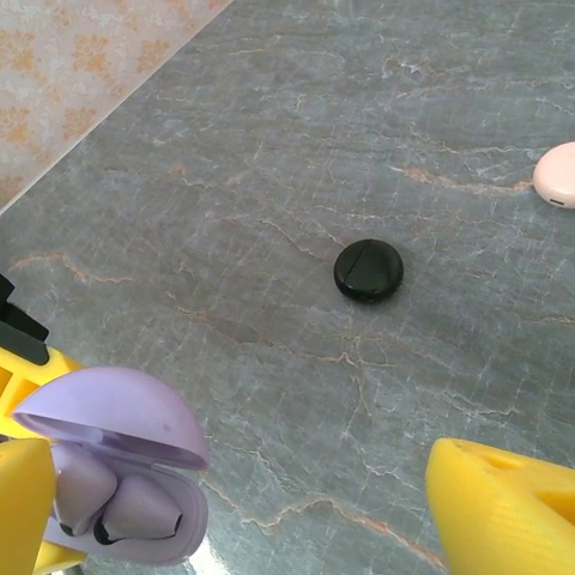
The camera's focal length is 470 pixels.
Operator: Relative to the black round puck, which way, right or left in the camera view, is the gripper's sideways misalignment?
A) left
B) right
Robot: A
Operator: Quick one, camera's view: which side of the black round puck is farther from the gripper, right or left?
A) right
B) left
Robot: A
